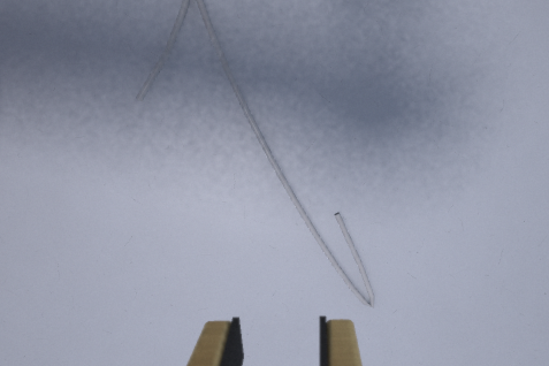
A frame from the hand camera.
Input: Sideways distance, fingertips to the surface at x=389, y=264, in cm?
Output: 6.7 right
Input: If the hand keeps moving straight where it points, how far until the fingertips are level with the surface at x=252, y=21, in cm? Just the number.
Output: 24.6
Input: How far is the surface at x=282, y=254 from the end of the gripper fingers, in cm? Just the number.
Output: 25.4
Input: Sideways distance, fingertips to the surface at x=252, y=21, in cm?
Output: 3.4 left
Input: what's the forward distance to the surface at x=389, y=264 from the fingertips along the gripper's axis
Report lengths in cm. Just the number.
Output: 23.1
